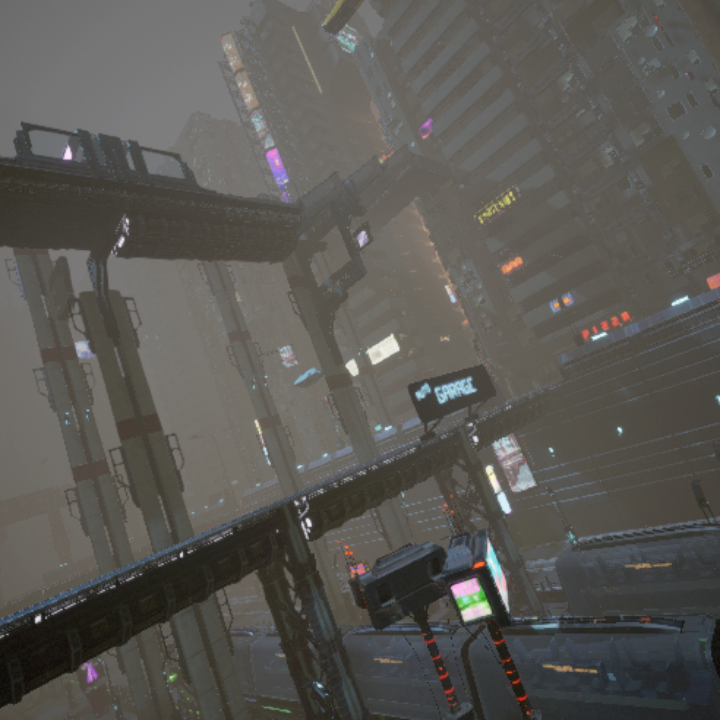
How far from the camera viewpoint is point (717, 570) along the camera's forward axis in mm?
18372

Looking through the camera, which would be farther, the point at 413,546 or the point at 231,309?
the point at 231,309

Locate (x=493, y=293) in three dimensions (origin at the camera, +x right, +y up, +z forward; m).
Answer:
(15.45, 7.67, 53.57)

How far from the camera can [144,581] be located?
14472 mm

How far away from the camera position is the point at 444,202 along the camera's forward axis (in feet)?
180

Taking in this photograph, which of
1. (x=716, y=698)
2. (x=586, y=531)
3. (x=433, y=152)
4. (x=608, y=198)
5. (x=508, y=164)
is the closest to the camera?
(x=716, y=698)

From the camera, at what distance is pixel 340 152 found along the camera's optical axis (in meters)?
70.8

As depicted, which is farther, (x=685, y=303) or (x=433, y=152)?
(x=433, y=152)

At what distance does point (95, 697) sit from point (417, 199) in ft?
201

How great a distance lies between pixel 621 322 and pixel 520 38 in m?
31.0

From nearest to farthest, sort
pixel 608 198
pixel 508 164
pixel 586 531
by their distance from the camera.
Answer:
pixel 586 531
pixel 608 198
pixel 508 164

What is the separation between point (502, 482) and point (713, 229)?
28.1 m

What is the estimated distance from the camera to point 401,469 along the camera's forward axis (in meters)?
24.6

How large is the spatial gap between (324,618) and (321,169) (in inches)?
2502

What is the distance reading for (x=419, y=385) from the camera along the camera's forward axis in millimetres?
23567

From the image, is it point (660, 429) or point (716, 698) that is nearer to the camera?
point (716, 698)

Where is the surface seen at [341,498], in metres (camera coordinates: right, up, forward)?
(-0.81, -6.31, 21.44)

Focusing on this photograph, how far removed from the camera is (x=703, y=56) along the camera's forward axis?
1507 inches

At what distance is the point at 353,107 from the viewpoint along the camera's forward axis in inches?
2941

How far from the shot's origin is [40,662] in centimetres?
1246

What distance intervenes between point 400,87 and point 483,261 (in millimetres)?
25140

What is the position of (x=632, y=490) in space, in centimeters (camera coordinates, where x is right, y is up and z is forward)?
(2034, -973, 3454)

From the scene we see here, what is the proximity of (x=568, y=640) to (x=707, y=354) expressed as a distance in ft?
76.8
